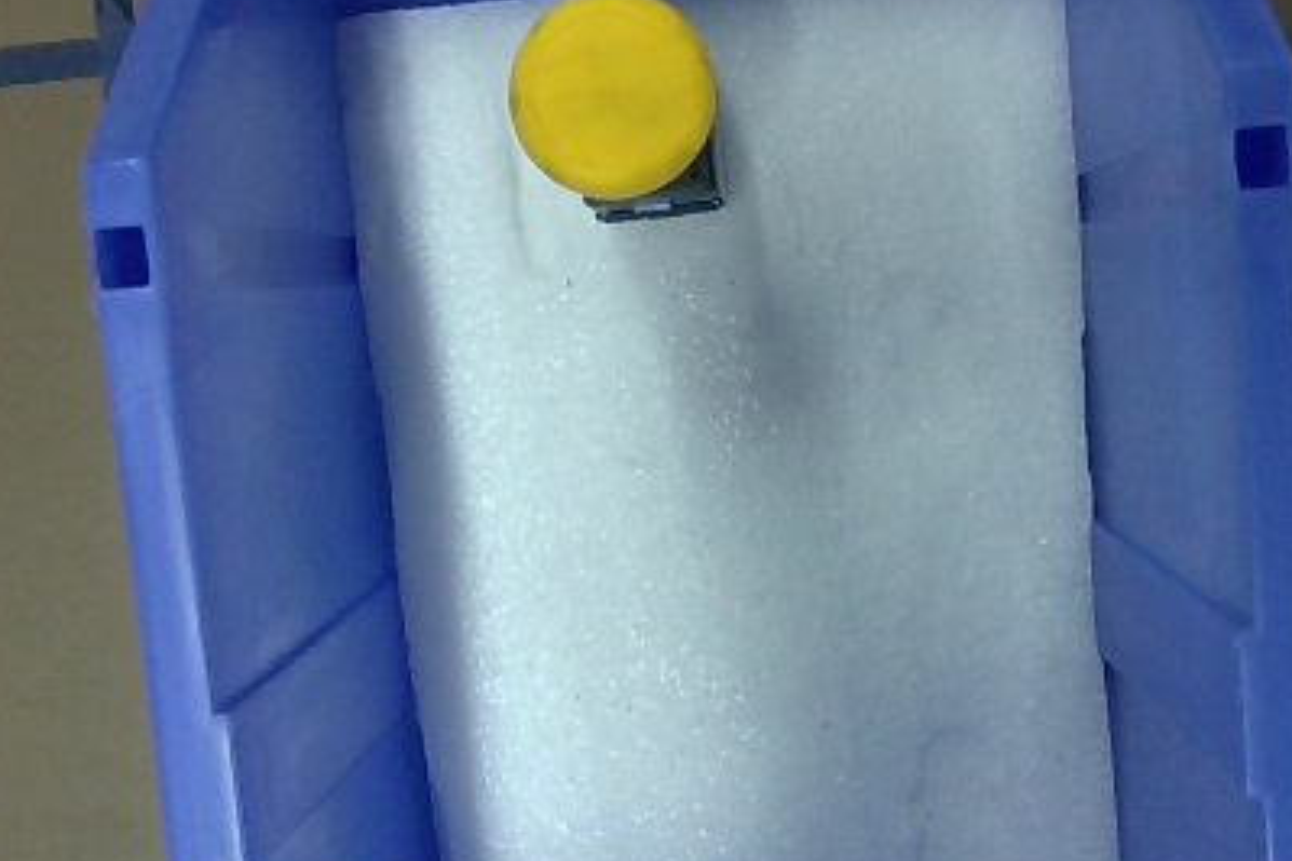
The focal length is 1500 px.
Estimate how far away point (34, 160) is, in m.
0.384
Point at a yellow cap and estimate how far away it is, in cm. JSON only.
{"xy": [610, 72], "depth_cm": 27.3}
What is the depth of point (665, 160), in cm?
27.4
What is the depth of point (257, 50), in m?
0.303
